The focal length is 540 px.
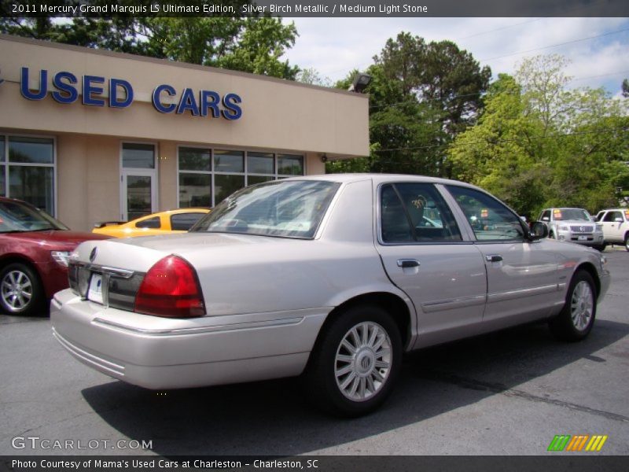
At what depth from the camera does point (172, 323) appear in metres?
2.89

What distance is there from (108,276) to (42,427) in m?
1.09

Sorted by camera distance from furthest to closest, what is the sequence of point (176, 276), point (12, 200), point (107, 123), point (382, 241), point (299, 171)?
point (299, 171), point (107, 123), point (12, 200), point (382, 241), point (176, 276)

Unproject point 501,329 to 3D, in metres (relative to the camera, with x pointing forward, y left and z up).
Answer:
(4.64, -1.61, -0.80)

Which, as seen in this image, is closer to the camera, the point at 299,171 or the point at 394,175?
the point at 394,175

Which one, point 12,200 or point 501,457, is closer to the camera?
point 501,457

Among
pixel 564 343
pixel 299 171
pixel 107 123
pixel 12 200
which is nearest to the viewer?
pixel 564 343

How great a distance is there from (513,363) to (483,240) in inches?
48.3

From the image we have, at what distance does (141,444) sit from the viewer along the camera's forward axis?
316 centimetres

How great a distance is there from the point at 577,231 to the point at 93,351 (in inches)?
784

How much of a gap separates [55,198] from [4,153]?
151 centimetres

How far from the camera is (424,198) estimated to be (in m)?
4.35

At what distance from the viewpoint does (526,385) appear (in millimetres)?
4258

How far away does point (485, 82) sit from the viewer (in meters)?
55.7

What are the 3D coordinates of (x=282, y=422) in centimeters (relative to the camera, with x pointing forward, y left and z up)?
(350, 21, -122)

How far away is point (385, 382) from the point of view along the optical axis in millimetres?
3662

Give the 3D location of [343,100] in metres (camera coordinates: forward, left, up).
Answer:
(17.64, -0.97, 4.45)

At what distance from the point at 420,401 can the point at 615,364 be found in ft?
7.02

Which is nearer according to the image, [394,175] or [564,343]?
[394,175]

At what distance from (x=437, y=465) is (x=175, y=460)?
1440mm

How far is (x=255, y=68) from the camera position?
29.3m

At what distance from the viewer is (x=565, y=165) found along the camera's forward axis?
38.1m

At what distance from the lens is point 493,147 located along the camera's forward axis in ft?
144
